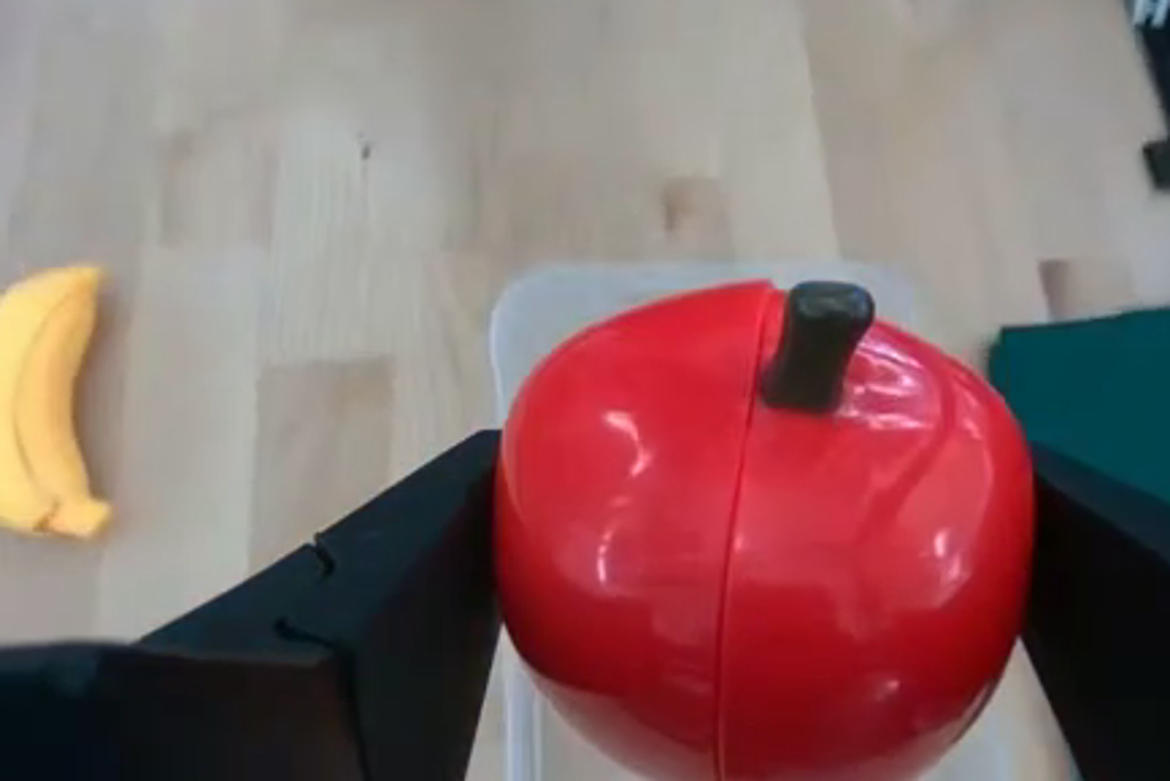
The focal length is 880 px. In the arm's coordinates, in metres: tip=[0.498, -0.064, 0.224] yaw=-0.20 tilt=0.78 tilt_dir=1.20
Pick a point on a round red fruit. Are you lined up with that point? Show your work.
Round red fruit: pixel (749, 541)
Where the gripper would land if it went straight down: (769, 482)
Offset right in the image ≈ -0.011 m
Offset up in the image ≈ -0.012 m
Image right, in the arm's axes = (cos(yaw), sin(yaw)) = (cos(-0.20), sin(-0.20)) = (0.980, -0.199)
Image up, in the arm's axes = (-sin(yaw), cos(yaw)) = (0.199, 0.980)
Move = offset right · image right + offset up · image up = -0.011 · (0.980, -0.199) + (-0.012) · (0.199, 0.980) = (-0.013, -0.010) m
New position = tip + move = (0.498, -0.064) + (-0.013, -0.010) = (0.485, -0.074) m
Distance to move = √((-0.013)² + (-0.010)²) = 0.016 m
Lined up (within 0.02 m)? 0.016 < 0.02, so yes
